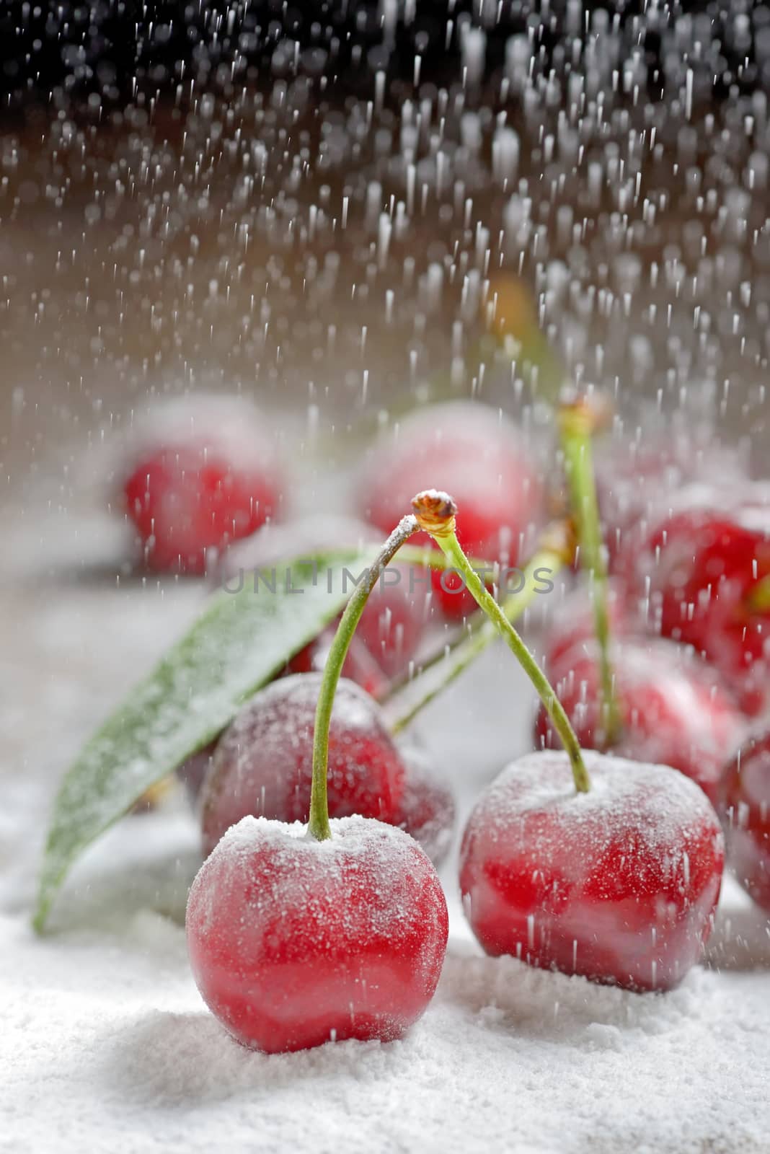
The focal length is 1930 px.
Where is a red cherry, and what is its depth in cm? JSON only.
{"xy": [594, 869], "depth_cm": 18.2}
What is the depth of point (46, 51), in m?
0.253
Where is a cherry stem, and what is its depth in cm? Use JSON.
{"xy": [590, 536], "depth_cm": 22.3}
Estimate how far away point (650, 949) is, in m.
0.182
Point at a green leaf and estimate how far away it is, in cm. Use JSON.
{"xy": [189, 698], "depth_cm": 21.4}
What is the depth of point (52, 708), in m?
0.273
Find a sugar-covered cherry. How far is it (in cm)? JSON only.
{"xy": [321, 886], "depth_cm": 16.9}
